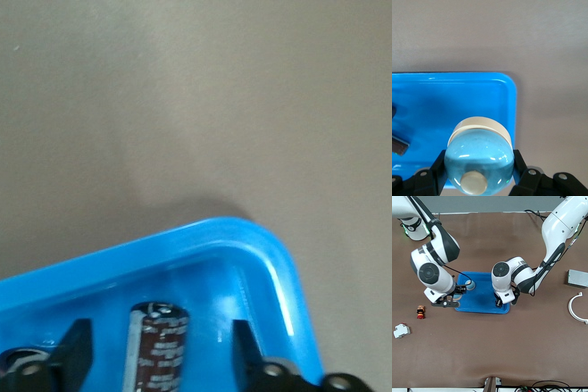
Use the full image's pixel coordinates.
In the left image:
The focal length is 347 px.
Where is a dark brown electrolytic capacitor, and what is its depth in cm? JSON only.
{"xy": [160, 354], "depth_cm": 16.3}
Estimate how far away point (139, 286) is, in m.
0.185
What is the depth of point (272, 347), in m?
0.178
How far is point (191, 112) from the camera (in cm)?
18.4
